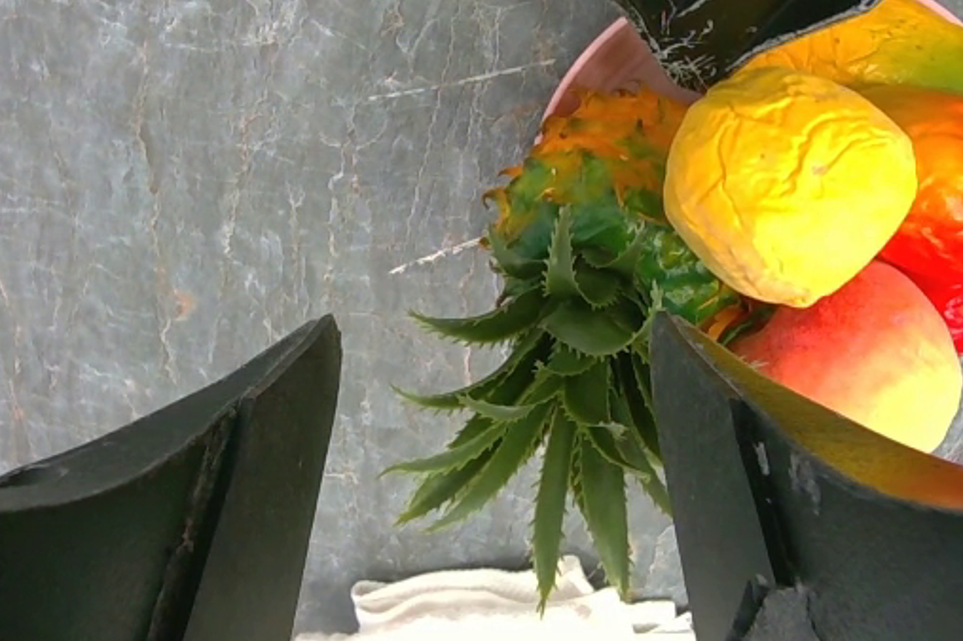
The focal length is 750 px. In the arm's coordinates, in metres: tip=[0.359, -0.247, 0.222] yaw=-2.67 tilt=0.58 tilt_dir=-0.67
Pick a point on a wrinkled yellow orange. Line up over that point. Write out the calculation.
Wrinkled yellow orange: at (791, 177)
Spot straight below the gripper: (549, 237)
Offset right in the picture ~ 0.058 m
Offset up in the picture ~ 0.022 m
Picture right, in the arm's axes = (cos(yaw), sin(yaw)) = (cos(-2.67), sin(-2.67)) = (-0.891, -0.454)
Picture up, in the arm's axes = (-sin(yaw), cos(yaw)) = (0.454, -0.891)
Move = offset right * picture right + offset up * picture up = 0.058 * (-0.891, -0.454) + 0.022 * (0.454, -0.891) = (-0.042, -0.046) m
New position = tip + move = (0.359, -0.247) + (-0.042, -0.046) = (0.317, -0.293) m
Distance to move = sqrt((-0.042)**2 + (-0.046)**2) = 0.062 m
Lined up before the move (within 0.02 m)? 0.062 >= 0.02, so no
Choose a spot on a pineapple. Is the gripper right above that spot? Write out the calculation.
Pineapple: at (590, 258)
Spot straight below the gripper: (549, 237)
Offset right in the picture ~ 0.007 m
Offset up in the picture ~ -0.018 m
Picture right, in the arm's axes = (cos(yaw), sin(yaw)) = (cos(-2.67), sin(-2.67)) = (-0.891, -0.454)
Picture up, in the arm's axes = (-sin(yaw), cos(yaw)) = (0.454, -0.891)
Move = offset right * picture right + offset up * picture up = 0.007 * (-0.891, -0.454) + (-0.018) * (0.454, -0.891) = (-0.014, 0.013) m
New position = tip + move = (0.359, -0.247) + (-0.014, 0.013) = (0.345, -0.234) m
Distance to move = sqrt((-0.014)**2 + 0.013**2) = 0.019 m
Lined up (within 0.02 m)? 0.019 < 0.02, so yes
